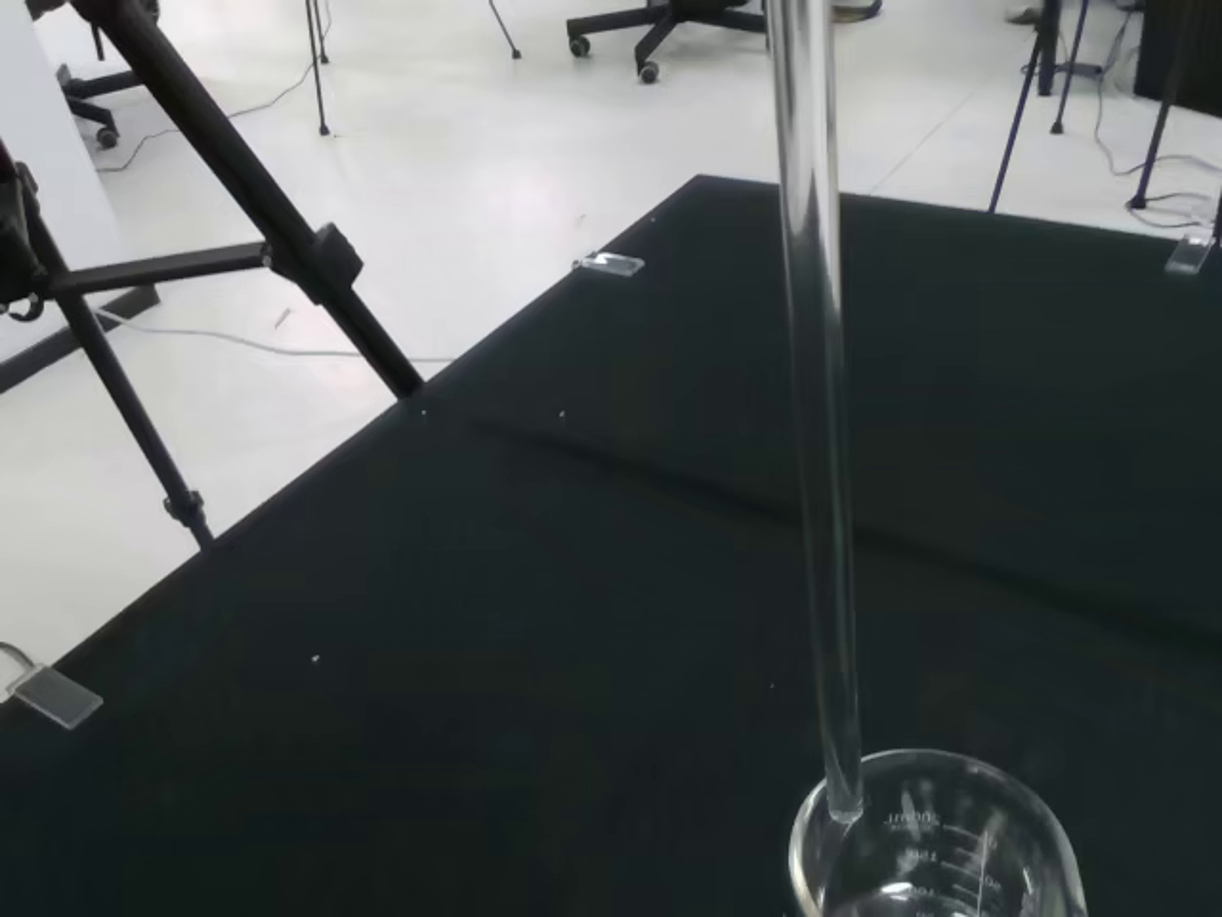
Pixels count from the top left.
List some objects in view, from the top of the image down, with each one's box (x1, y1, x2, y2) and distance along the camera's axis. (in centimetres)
black tripod: [0, 0, 422, 546]; 64.0 cm
black office chair: [27, 0, 160, 149]; 312.5 cm
black tripod: [989, 0, 1104, 212]; 269.9 cm
black tripod: [1128, 0, 1199, 210]; 224.6 cm
clear glass beaker: [789, 751, 1086, 917]; 31.9 cm

